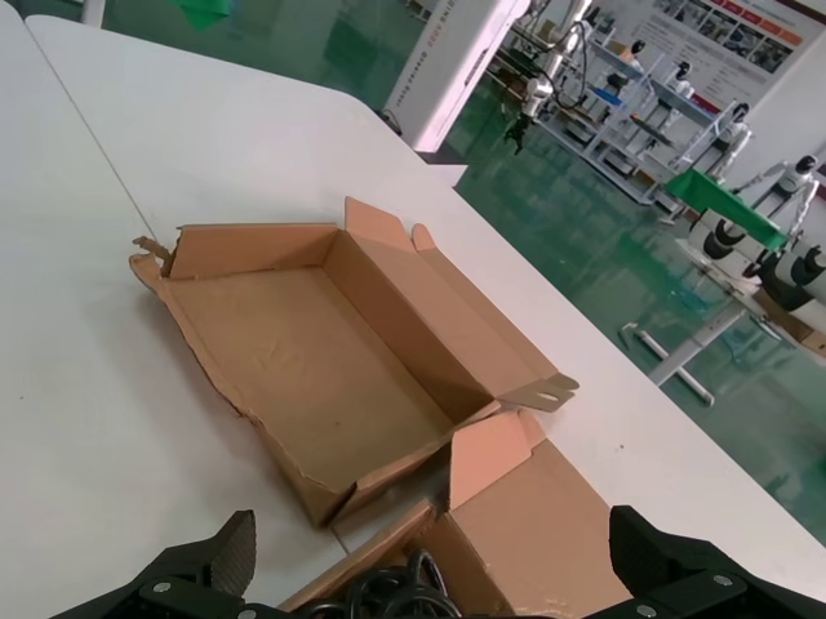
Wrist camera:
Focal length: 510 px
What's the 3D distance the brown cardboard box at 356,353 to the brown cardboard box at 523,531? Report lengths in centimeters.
Just about 20.4 cm.
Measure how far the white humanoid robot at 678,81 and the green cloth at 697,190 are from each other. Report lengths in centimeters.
Just about 110.7 cm.
